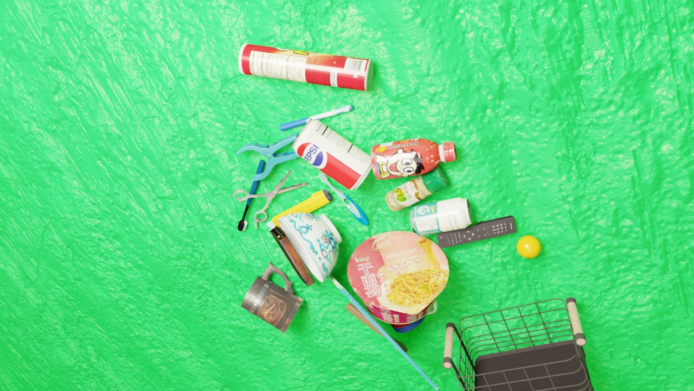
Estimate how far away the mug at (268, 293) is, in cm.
104.6
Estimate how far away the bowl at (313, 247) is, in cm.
93.6
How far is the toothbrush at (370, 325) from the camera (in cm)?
105.0
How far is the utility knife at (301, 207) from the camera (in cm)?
96.5
